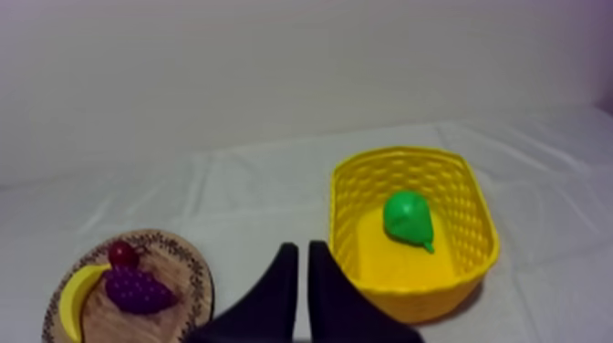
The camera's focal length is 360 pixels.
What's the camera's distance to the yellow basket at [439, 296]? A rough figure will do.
Approximately 12in.
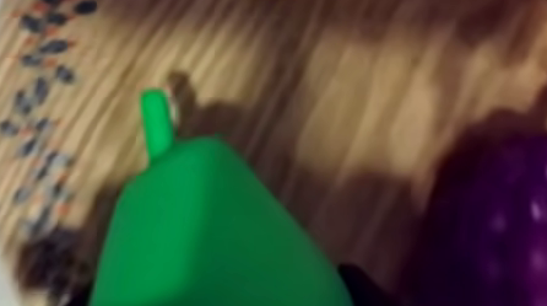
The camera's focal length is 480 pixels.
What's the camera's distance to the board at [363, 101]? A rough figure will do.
Approximately 6in.
